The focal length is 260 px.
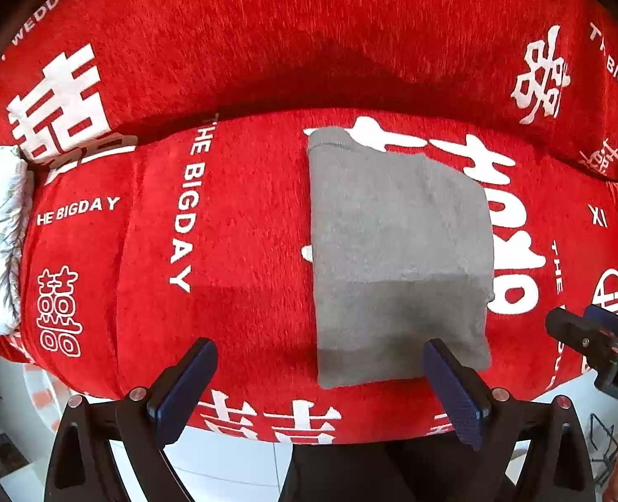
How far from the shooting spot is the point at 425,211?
0.925ft

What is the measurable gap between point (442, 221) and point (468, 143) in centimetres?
23.2

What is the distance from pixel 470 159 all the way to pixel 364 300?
328mm

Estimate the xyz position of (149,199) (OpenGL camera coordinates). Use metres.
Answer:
(-0.274, 0.093, -0.373)

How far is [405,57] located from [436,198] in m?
0.209

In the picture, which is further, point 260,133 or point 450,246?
point 260,133

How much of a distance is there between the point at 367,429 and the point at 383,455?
0.104 meters

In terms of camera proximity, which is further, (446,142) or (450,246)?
(446,142)

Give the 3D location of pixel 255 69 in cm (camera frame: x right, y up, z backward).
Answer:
(-7.8, 26.4, -29.5)

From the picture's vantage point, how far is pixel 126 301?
33.5cm

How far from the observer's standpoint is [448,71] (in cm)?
26.4

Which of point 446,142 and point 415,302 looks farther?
point 446,142

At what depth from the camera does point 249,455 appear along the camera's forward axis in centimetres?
77.0

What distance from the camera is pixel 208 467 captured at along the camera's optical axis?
74.8cm

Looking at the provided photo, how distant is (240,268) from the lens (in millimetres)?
324

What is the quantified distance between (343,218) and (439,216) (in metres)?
0.120

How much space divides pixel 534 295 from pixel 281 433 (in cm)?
46.1

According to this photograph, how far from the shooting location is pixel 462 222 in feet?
0.918

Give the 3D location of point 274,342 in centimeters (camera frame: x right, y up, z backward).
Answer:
(-4.3, -11.2, -29.9)

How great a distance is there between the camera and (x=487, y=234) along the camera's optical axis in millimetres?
279

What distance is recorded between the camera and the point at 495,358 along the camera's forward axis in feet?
0.924
